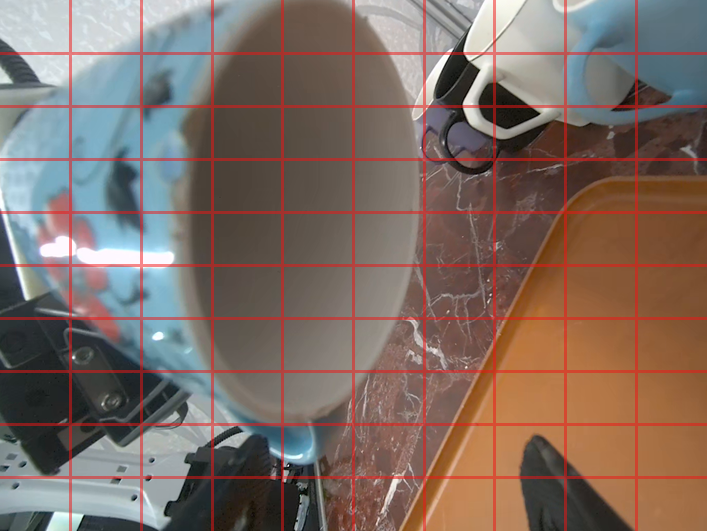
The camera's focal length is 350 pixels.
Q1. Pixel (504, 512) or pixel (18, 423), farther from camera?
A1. Pixel (504, 512).

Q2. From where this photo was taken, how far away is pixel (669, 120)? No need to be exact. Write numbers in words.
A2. One hundred ninety-seven millimetres.

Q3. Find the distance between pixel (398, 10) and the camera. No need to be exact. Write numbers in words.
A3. Six hundred sixty-two millimetres.

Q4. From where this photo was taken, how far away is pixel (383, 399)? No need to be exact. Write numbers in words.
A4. Four hundred two millimetres.

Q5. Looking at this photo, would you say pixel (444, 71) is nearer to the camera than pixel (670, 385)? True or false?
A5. False.

